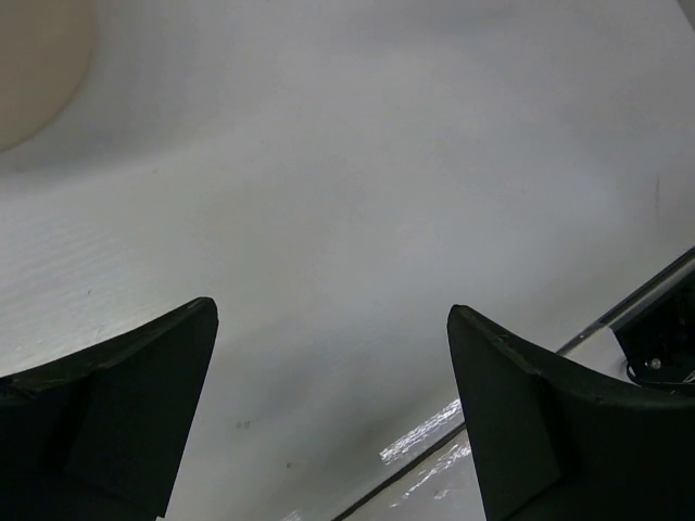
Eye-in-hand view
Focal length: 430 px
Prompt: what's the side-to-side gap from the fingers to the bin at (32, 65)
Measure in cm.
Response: About 19.5 cm to the left.

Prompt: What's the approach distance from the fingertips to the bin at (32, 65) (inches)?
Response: 7.2 in along the approach axis.

